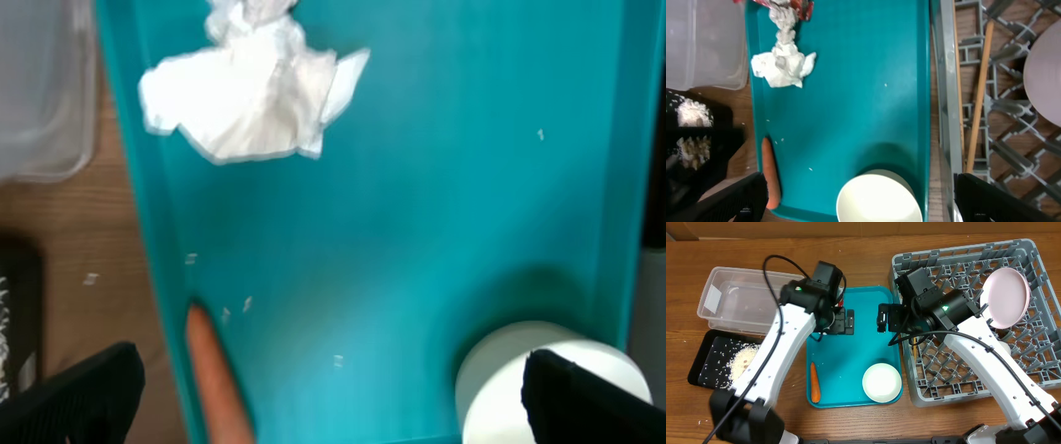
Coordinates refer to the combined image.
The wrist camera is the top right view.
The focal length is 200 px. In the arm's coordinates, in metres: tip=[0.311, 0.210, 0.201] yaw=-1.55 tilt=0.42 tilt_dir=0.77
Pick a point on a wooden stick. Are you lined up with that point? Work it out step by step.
Wooden stick: pixel (978, 98)
Going straight down, the gripper lands at: (904, 117)
Offset right in the picture ≈ 0.088 m
Offset up in the picture ≈ 0.032 m
Picture right, in the arm's axes = (cos(yaw), sin(yaw)) = (cos(-1.55), sin(-1.55)) = (0.021, -1.000)
Picture up, in the arm's axes = (-sin(yaw), cos(yaw)) = (1.000, 0.021)
Move = offset right * picture right + offset up * picture up = 0.088 * (0.021, -1.000) + 0.032 * (1.000, 0.021) = (0.034, -0.087) m
Target = tip + move = (0.311, 0.210) + (0.034, -0.087) = (0.345, 0.123) m
Distance to move = sqrt(0.034^2 + (-0.087)^2) = 0.093 m
Lined up (within 0.02 m)? 0.093 >= 0.02, so no
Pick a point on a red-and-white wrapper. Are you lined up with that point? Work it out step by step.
Red-and-white wrapper: pixel (803, 8)
Going straight down, the gripper lands at: (904, 117)
Offset right in the picture ≈ -0.157 m
Offset up in the picture ≈ 0.162 m
Picture right, in the arm's axes = (cos(yaw), sin(yaw)) = (cos(-1.55), sin(-1.55)) = (0.021, -1.000)
Picture up, in the arm's axes = (-sin(yaw), cos(yaw)) = (1.000, 0.021)
Move = offset right * picture right + offset up * picture up = -0.157 * (0.021, -1.000) + 0.162 * (1.000, 0.021) = (0.159, 0.160) m
Target = tip + move = (0.311, 0.210) + (0.159, 0.160) = (0.470, 0.370) m
Distance to move = sqrt(0.159^2 + 0.160^2) = 0.226 m
Lined up (within 0.02 m)? 0.226 >= 0.02, so no
